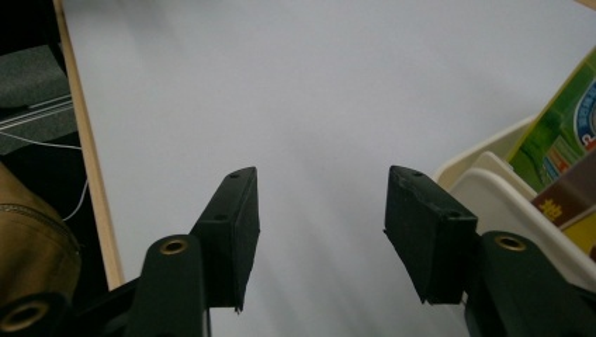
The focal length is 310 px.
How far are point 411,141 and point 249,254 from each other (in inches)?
7.17

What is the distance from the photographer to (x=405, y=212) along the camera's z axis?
0.086 meters

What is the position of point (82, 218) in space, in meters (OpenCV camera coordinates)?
(-0.202, 0.046, 0.285)

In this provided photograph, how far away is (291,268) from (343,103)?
14.3 centimetres

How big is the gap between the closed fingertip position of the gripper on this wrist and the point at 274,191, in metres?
0.098

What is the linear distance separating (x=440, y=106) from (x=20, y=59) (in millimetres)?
1865

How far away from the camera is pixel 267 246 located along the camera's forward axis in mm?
185

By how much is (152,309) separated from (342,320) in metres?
0.133

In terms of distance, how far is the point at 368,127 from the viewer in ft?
0.781

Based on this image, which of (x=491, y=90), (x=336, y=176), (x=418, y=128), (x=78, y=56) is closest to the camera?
(x=336, y=176)

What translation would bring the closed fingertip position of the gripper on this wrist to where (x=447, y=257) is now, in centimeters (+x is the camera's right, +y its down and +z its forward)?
(2.7, 1.3, -4.0)

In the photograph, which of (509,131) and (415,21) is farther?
(415,21)

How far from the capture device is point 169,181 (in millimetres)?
212

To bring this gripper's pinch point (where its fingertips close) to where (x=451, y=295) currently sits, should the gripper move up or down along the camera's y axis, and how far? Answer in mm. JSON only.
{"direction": "down", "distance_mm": 23}

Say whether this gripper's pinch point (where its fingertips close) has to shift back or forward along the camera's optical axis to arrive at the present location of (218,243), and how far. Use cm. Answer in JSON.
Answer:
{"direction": "back", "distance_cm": 4.1}

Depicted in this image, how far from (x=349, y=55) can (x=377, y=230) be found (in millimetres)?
177

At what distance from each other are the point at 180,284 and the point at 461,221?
0.201 ft

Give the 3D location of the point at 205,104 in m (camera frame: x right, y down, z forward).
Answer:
(-0.076, -0.054, 0.254)

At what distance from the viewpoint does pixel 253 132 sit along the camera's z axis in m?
0.236

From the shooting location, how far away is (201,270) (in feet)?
0.200

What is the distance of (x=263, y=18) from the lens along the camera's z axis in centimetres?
32.6

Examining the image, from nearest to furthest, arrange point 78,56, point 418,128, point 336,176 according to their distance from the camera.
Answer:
point 336,176 < point 418,128 < point 78,56

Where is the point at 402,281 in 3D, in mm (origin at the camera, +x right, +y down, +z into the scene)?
(60, 64, 172)

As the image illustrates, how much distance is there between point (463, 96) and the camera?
0.842ft

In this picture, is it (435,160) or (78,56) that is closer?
(435,160)

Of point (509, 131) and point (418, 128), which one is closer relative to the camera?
point (509, 131)

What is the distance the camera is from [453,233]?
0.230 feet
